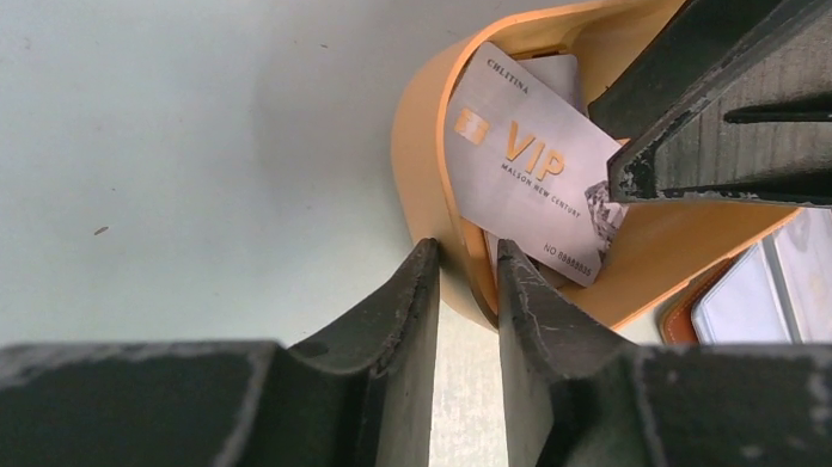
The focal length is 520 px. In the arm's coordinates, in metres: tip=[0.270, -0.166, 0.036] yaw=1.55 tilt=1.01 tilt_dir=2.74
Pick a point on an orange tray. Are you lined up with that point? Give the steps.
Orange tray: at (424, 140)
Where the gripper would land if lowered straight down: (422, 243)
Error right in the image ≈ -0.017 m
Error up in the image ≈ 0.031 m
Image right, in the arm's axes = (cos(yaw), sin(yaw)) = (cos(1.55), sin(1.55)) = (0.021, 1.000)
Image up, in the arm's axes = (-sin(yaw), cos(yaw)) = (-1.000, 0.021)
Move = error right * image right + error up * image up = -0.017 * (0.021, 1.000) + 0.031 * (-1.000, 0.021) = (-0.031, -0.016) m
New position = tip + move = (0.270, -0.166) + (-0.031, -0.016) = (0.239, -0.182) m
Distance to move = sqrt((-0.031)^2 + (-0.016)^2) = 0.035 m
Lined up (within 0.02 m)? 0.035 >= 0.02, so no
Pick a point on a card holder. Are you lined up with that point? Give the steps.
Card holder: at (777, 283)
Where the gripper would land if lowered straight down: (422, 243)
Error right in the image ≈ 0.198 m
Error up in the image ≈ -0.030 m
Image right, in the arm's axes = (cos(yaw), sin(yaw)) = (cos(1.55), sin(1.55)) = (0.021, 1.000)
Image up, in the arm's axes = (-sin(yaw), cos(yaw)) = (-1.000, 0.021)
Move = error right * image right + error up * image up = 0.198 * (0.021, 1.000) + (-0.030) * (-1.000, 0.021) = (0.034, 0.197) m
New position = tip + move = (0.270, -0.166) + (0.034, 0.197) = (0.304, 0.031) m
Distance to move = sqrt(0.034^2 + 0.197^2) = 0.200 m
Lined up (within 0.02 m)? 0.200 >= 0.02, so no
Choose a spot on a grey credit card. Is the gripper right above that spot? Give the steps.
Grey credit card: at (526, 170)
Where the gripper would land if lowered straight down: (422, 243)
Error right in the image ≈ 0.031 m
Error up in the image ≈ 0.025 m
Image right, in the arm's axes = (cos(yaw), sin(yaw)) = (cos(1.55), sin(1.55)) = (0.021, 1.000)
Image up, in the arm's axes = (-sin(yaw), cos(yaw)) = (-1.000, 0.021)
Move = error right * image right + error up * image up = 0.031 * (0.021, 1.000) + 0.025 * (-1.000, 0.021) = (-0.024, 0.032) m
New position = tip + move = (0.270, -0.166) + (-0.024, 0.032) = (0.246, -0.134) m
Distance to move = sqrt((-0.024)^2 + 0.032^2) = 0.040 m
Lined up (within 0.02 m)? 0.040 >= 0.02, so no
